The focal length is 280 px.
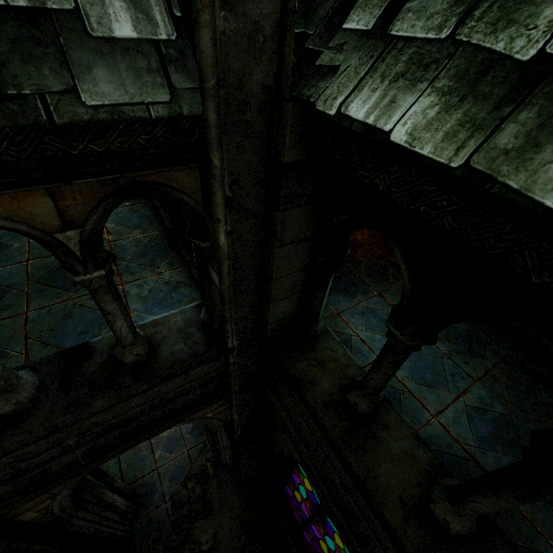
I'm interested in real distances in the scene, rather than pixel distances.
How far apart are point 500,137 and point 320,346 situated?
103 inches

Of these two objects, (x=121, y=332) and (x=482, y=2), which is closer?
(x=482, y=2)

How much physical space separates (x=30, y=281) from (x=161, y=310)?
7.94 feet

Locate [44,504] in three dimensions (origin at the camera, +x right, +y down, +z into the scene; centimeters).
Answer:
(-294, 289, 351)

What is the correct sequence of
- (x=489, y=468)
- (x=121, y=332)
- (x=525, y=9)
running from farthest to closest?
(x=489, y=468) > (x=121, y=332) > (x=525, y=9)

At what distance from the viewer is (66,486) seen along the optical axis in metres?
3.49

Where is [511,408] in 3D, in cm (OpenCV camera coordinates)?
(319, 179, 376)

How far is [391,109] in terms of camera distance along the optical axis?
3.95ft

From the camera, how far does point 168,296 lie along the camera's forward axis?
4.77 meters

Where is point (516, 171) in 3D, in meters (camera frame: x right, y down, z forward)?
(0.76, -0.33, 0.88)

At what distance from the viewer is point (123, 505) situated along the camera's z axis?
5.79 m

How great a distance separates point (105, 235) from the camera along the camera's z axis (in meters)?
5.86

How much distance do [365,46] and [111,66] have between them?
123 cm

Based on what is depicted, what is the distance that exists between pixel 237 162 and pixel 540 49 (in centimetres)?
136

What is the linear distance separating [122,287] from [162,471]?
5.48 m

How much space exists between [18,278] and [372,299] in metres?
6.25

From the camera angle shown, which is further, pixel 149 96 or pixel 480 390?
pixel 480 390

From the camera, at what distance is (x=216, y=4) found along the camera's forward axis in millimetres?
1184

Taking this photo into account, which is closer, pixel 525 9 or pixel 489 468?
pixel 525 9

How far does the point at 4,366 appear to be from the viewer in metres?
2.28

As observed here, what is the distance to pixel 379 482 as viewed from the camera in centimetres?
229

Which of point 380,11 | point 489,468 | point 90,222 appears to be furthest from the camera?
point 489,468

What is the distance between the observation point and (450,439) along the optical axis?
3.36 m
